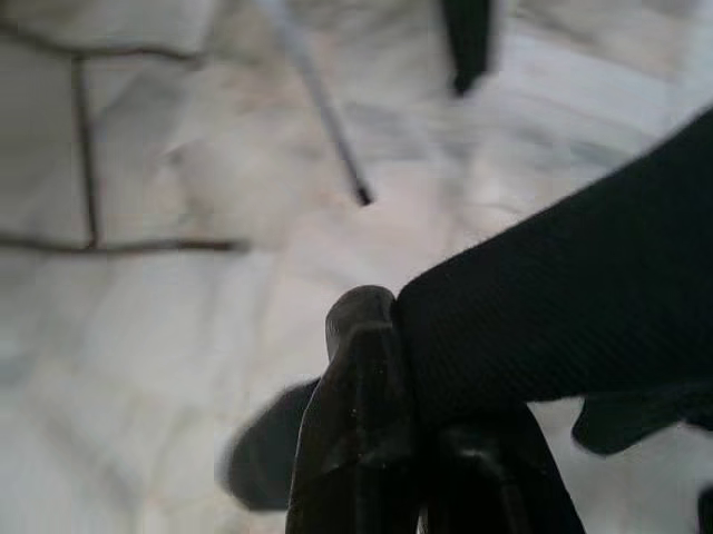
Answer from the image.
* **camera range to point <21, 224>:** 91.9 centimeters
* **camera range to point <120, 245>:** 81.2 centimeters
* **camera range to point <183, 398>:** 76.4 centimeters
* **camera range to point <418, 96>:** 86.6 centimeters
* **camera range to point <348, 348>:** 6.7 centimeters
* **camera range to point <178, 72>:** 96.9 centimeters
